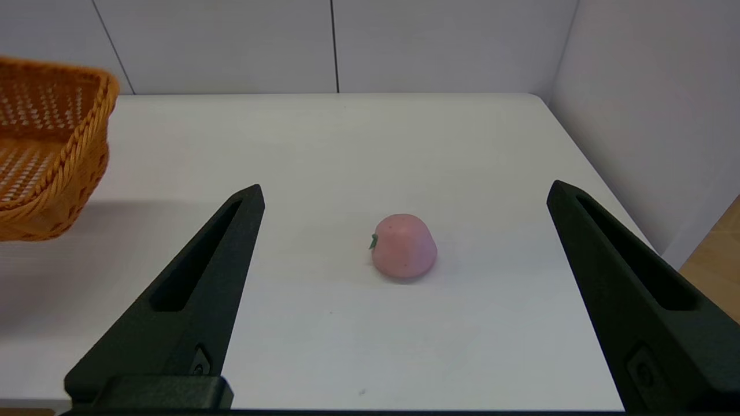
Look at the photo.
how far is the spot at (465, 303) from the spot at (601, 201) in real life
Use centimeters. 22.8 centimeters.
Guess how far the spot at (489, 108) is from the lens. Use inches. 24.3 inches.
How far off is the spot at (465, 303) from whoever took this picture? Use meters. 0.310 meters.
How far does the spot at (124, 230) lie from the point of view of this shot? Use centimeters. 39.3 centimeters.
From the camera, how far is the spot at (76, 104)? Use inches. 14.4 inches.
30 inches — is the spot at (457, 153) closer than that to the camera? Yep.
